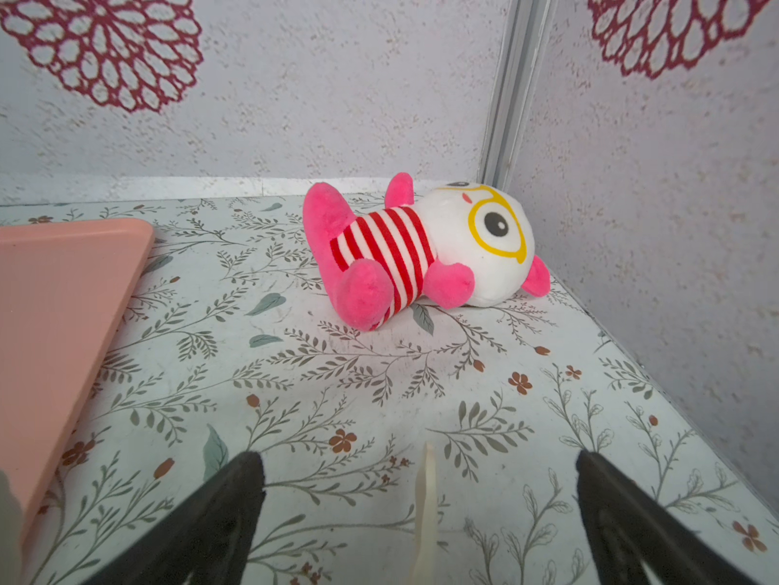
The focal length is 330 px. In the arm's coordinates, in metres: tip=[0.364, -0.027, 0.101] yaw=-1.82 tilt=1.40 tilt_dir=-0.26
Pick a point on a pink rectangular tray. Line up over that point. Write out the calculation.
Pink rectangular tray: at (46, 279)
Spot straight below the gripper: (405, 576)
Error right in the image: about -0.293 m
Error up in the image: about 0.170 m
Image right, in the arm's axes = (cos(yaw), sin(yaw)) = (cos(-1.82), sin(-1.82)) = (-0.247, -0.969)
Image up, in the arm's axes = (-sin(yaw), cos(yaw)) = (0.969, -0.247)
Move = error right * image right + error up * image up = -0.293 * (-0.247, -0.969) + 0.170 * (0.969, -0.247) = (0.237, 0.242) m
Target = tip + move = (0.364, -0.027) + (0.237, 0.242) = (0.601, 0.215) m
Distance to move = sqrt(0.237^2 + 0.242^2) = 0.339 m
Lined up before the move (within 0.02 m)? 0.339 >= 0.02, so no
